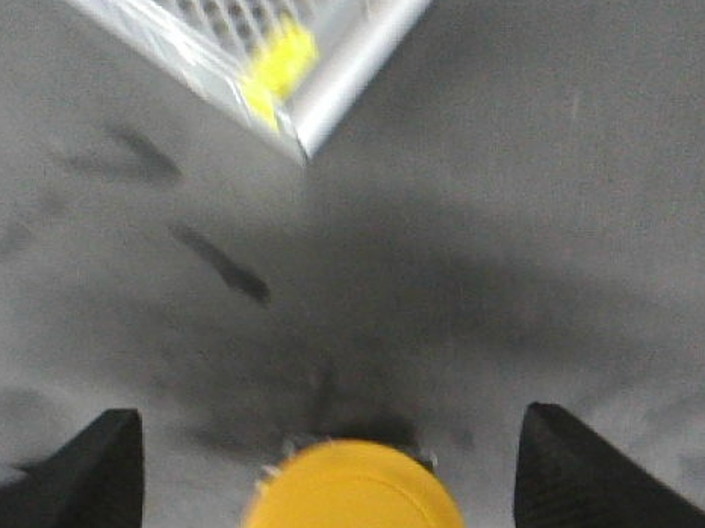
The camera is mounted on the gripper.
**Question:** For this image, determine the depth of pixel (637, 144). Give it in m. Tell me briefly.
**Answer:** Close to 0.214 metres.

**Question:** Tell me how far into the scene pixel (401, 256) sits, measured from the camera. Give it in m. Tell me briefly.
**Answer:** Maybe 0.209 metres.

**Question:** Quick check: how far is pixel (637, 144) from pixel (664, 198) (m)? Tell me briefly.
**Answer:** Estimated: 0.017 metres.

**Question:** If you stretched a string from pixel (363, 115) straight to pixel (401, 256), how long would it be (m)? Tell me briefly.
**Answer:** Approximately 0.043 metres.

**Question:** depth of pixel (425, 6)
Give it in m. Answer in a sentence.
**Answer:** Its depth is about 0.222 metres.

